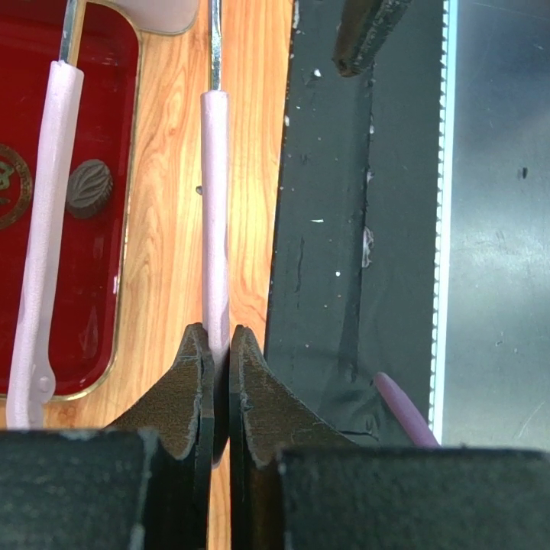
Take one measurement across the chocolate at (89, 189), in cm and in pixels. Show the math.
True span ≈ 3.5 cm
Edge pixels: (86, 218), (93, 159)
Span in the image = √((93 − 86)² + (218 − 159)²) = 59 px
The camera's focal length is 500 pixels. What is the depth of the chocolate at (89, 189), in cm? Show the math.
Distance = focal length × true span ÷ span in the image = 500 × 3.5 ÷ 59 = 29.7 cm
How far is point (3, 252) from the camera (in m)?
0.290
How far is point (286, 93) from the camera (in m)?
0.344
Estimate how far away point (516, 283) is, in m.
0.360
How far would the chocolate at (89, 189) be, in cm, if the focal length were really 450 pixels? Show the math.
Distance = focal length × true span ÷ span in the image = 450 × 3.5 ÷ 59 = 26.7 cm
